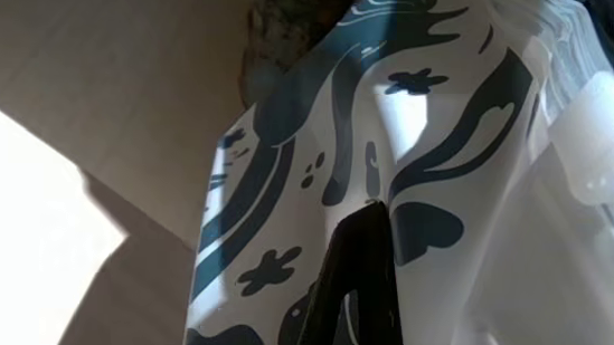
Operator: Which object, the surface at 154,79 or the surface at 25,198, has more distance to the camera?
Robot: the surface at 154,79
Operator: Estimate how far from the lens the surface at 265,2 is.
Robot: 1.78 m
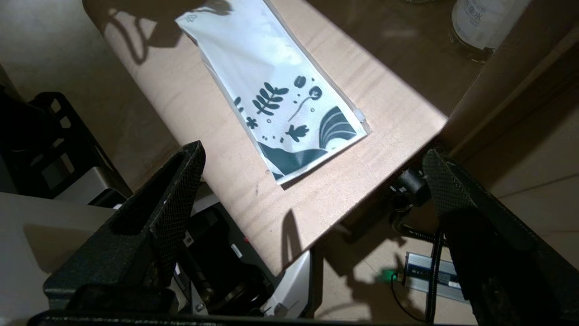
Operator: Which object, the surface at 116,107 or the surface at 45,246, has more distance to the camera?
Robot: the surface at 116,107
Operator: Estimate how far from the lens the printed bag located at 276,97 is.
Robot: 0.29 m
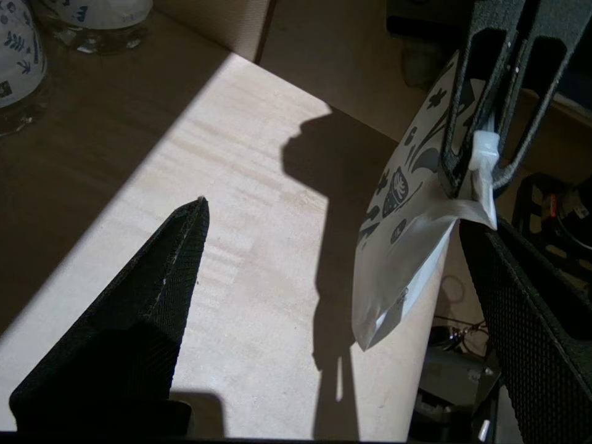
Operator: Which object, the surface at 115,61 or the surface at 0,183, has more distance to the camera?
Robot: the surface at 115,61
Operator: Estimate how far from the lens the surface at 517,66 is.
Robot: 0.14 m
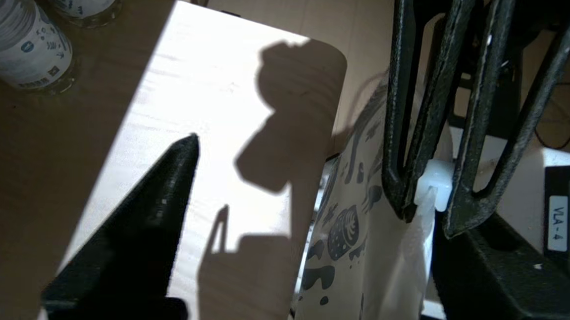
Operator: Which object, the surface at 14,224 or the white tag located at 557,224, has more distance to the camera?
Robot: the surface at 14,224
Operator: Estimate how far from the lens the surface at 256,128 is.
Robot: 0.32 m
